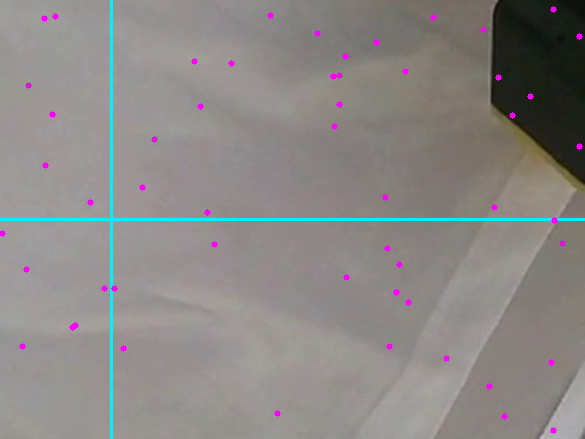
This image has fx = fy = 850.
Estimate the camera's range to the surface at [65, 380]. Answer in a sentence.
Measured from the camera, the surface at [65, 380] is 235 millimetres away.
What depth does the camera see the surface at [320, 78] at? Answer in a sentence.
The surface at [320, 78] has a depth from the camera of 272 millimetres.
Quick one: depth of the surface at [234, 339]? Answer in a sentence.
Looking through the camera, the surface at [234, 339] is about 244 millimetres away.
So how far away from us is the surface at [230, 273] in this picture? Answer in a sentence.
The estimated depth of the surface at [230, 273] from the camera is 249 millimetres.
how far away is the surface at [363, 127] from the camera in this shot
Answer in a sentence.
The z-distance from the camera to the surface at [363, 127] is 268 millimetres.
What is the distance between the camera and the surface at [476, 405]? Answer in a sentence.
The surface at [476, 405] has a depth from the camera of 246 millimetres.
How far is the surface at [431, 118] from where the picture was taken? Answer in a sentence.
The distance between the camera and the surface at [431, 118] comes out to 272 millimetres.
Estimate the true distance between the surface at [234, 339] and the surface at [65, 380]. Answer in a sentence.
The Euclidean distance from the surface at [234, 339] to the surface at [65, 380] measures 48 millimetres.
